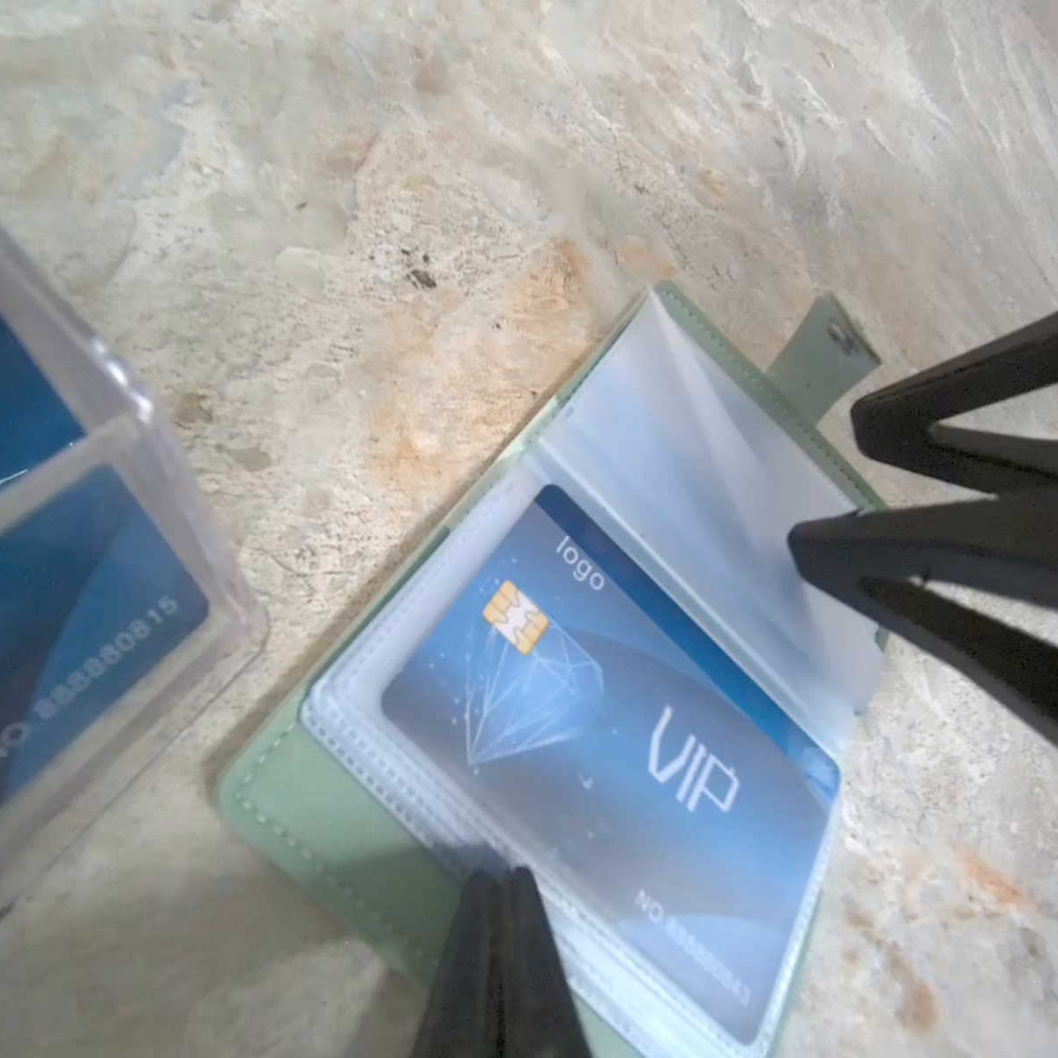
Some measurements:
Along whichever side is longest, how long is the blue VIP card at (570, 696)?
Around 0.089 metres
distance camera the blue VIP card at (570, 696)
Around 0.108 metres
